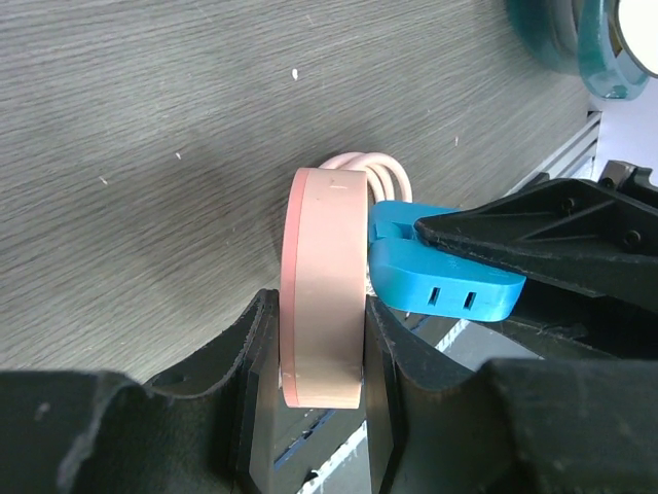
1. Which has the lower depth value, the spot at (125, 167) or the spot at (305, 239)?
spot at (305, 239)
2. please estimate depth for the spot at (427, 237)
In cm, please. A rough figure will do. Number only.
15
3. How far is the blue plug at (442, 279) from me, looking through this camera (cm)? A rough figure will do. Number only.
14
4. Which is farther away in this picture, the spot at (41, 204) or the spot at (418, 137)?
spot at (418, 137)
